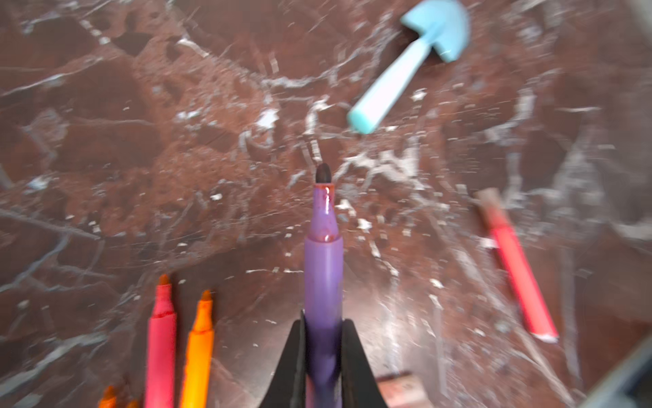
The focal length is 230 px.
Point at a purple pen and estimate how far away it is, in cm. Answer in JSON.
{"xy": [324, 244], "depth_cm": 8.0}
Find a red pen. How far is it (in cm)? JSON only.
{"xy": [540, 323], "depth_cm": 20.2}
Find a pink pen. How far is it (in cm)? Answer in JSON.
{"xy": [159, 386], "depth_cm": 14.8}
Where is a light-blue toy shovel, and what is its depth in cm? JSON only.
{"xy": [438, 19], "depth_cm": 23.3}
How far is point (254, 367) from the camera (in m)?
0.170
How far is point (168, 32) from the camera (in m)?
0.205
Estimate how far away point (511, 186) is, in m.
0.237
